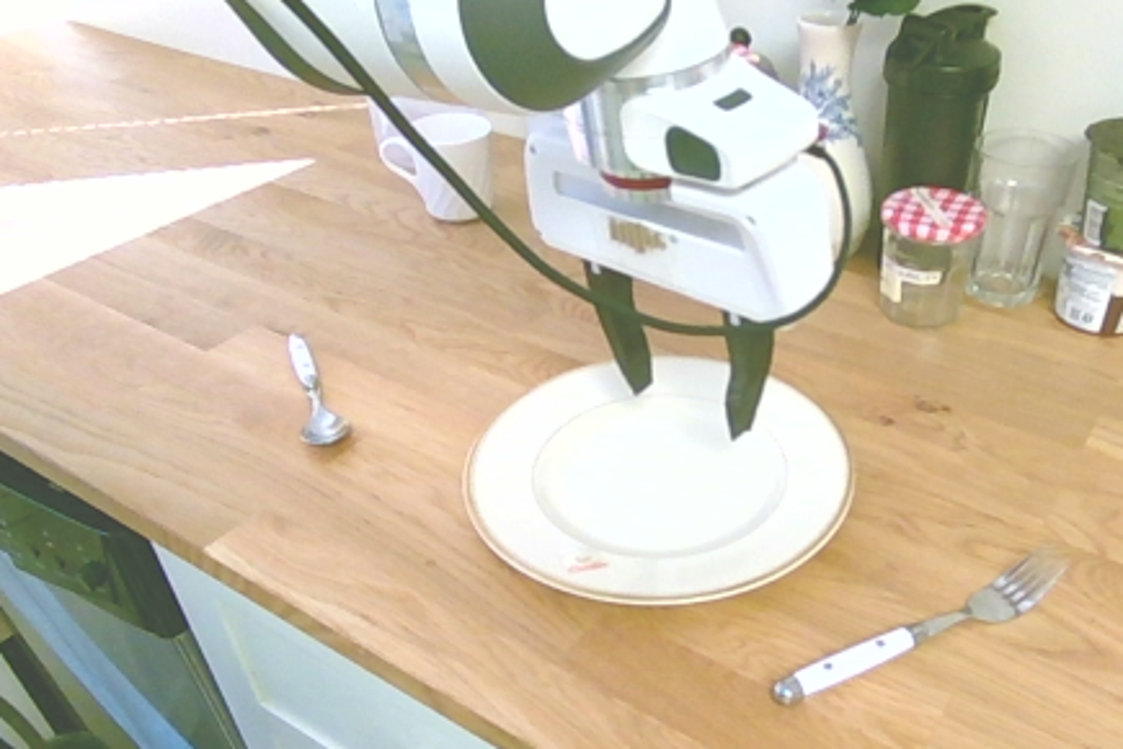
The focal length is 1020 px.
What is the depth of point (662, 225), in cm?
53.3
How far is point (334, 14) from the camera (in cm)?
40.7
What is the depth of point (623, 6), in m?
0.39
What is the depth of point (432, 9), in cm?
37.6
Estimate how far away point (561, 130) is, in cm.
55.7
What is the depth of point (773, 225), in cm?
47.0
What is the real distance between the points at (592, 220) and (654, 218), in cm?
5.2
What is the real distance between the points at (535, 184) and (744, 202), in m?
0.17
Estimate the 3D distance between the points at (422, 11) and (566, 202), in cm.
20.3
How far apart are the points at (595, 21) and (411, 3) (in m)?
0.07
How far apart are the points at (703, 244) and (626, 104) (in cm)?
8.1
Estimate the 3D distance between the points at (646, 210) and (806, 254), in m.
0.10
